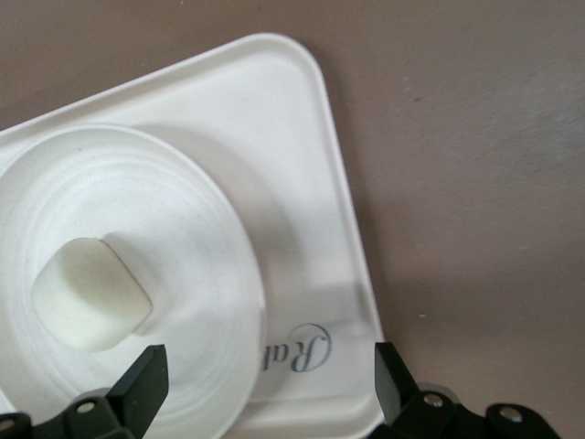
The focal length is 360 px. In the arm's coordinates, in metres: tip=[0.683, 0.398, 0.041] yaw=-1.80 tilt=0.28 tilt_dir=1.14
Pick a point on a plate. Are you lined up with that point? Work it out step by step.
Plate: at (202, 274)
Going straight down, the gripper lands at: (293, 322)
Error right in the picture ~ -0.054 m
Error up in the picture ~ 0.025 m
Picture right, in the arm's axes = (cos(yaw), sin(yaw)) = (cos(-1.80), sin(-1.80)) = (-0.227, -0.974)
Picture up, in the arm's axes = (-sin(yaw), cos(yaw)) = (0.974, -0.227)
Move = error right * picture right + error up * picture up = -0.054 * (-0.227, -0.974) + 0.025 * (0.974, -0.227) = (0.037, 0.047) m
Target = tip + move = (0.683, 0.398) + (0.037, 0.047) = (0.720, 0.445) m
Distance to move = sqrt(0.037**2 + 0.047**2) = 0.060 m
Lined up (within 0.02 m)? 0.060 >= 0.02, so no
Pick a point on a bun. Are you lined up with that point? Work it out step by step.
Bun: at (90, 293)
Going straight down, the gripper lands at: (293, 322)
Error right in the picture ~ -0.099 m
Error up in the picture ~ 0.022 m
Picture right, in the arm's axes = (cos(yaw), sin(yaw)) = (cos(-1.80), sin(-1.80)) = (-0.227, -0.974)
Picture up, in the arm's axes = (-sin(yaw), cos(yaw)) = (0.974, -0.227)
Move = error right * picture right + error up * picture up = -0.099 * (-0.227, -0.974) + 0.022 * (0.974, -0.227) = (0.044, 0.091) m
Target = tip + move = (0.683, 0.398) + (0.044, 0.091) = (0.727, 0.489) m
Distance to move = sqrt(0.044**2 + 0.091**2) = 0.101 m
Lined up (within 0.02 m)? 0.101 >= 0.02, so no
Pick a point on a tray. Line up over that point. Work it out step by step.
Tray: at (311, 230)
Going straight down, the gripper lands at: (293, 322)
Error right in the picture ~ 0.011 m
Error up in the picture ~ 0.053 m
Picture right, in the arm's axes = (cos(yaw), sin(yaw)) = (cos(-1.80), sin(-1.80)) = (-0.227, -0.974)
Picture up, in the arm's axes = (-sin(yaw), cos(yaw)) = (0.974, -0.227)
Move = error right * picture right + error up * picture up = 0.011 * (-0.227, -0.974) + 0.053 * (0.974, -0.227) = (0.049, -0.023) m
Target = tip + move = (0.683, 0.398) + (0.049, -0.023) = (0.732, 0.375) m
Distance to move = sqrt(0.049**2 + (-0.023)**2) = 0.054 m
Lined up before moving (within 0.02 m)? 0.054 >= 0.02, so no
